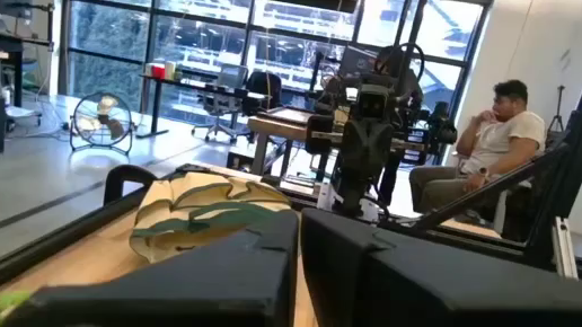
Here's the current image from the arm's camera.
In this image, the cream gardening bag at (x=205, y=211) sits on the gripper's left.
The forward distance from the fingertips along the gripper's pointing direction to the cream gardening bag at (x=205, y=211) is 11.6 in.
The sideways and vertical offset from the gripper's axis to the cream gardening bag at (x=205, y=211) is 3.3 in to the left and 5.8 in down.
